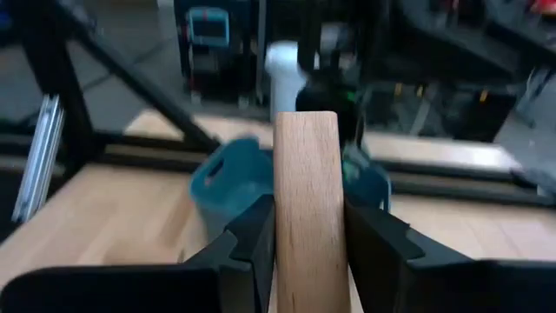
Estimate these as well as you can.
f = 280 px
> gap between jaw tips and the tan block at (308, 209)? Use inches.
The fingertips are 0.6in from the tan block at (308, 209).
